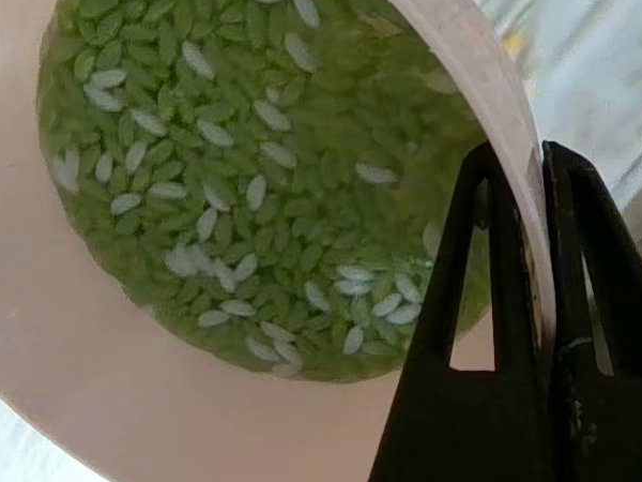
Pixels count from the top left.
(1) Which of the spot at pixel (72, 184) and the spot at pixel (240, 69) is at the greater distance from the camera?
Solution: spot at pixel (72, 184)
(2) Estimate the distance from the camera to the spot at pixel (123, 73). (in millimetres) Roughly is fine. Just the number.
Solution: 184
(3) Identify whichever of the spot at pixel (181, 433) and the spot at pixel (180, 44) lies farther from the camera.
Solution: spot at pixel (181, 433)
(4) What depth would a depth sensor at the camera report for the spot at pixel (185, 413)? (in millimetres) Roughly is fine. Just the number.
Solution: 208
(5) How far off is the spot at pixel (119, 190) from whoever took this picture? (in millimetres) Roughly is fine. Just the number.
Solution: 201
(6) Roughly how far is the spot at pixel (240, 69) from the spot at pixel (123, 73) in the actual scene? (in millimetres) Roughly is fine. Just the number.
Solution: 33
